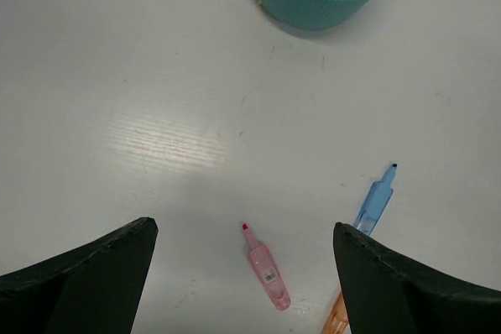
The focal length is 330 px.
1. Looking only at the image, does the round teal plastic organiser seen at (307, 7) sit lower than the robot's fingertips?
Nope
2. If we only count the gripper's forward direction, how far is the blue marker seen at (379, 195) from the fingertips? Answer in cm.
17.7 centimetres
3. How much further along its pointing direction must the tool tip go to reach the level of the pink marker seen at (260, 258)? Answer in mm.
104 millimetres
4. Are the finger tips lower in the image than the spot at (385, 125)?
Yep
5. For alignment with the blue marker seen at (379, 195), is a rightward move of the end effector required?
Yep
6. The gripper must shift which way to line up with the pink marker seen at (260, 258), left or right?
Right
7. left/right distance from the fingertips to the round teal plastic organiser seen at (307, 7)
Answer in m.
Right 0.055 metres
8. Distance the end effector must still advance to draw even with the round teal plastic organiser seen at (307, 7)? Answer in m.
0.265 metres
